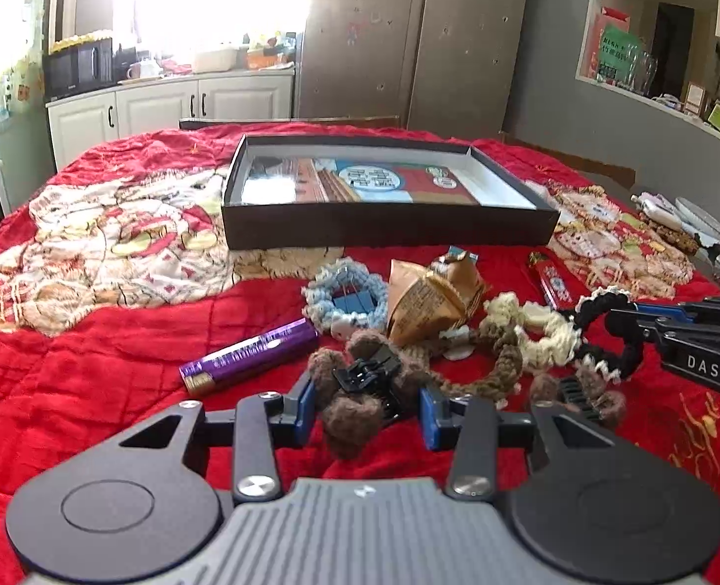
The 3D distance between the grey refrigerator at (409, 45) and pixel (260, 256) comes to 1.34 m.
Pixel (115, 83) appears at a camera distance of 1.31 m.
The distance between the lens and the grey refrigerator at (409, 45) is 1.20 m.
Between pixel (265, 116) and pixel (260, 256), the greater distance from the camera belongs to pixel (265, 116).
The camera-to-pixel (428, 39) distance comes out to 1.19 m.
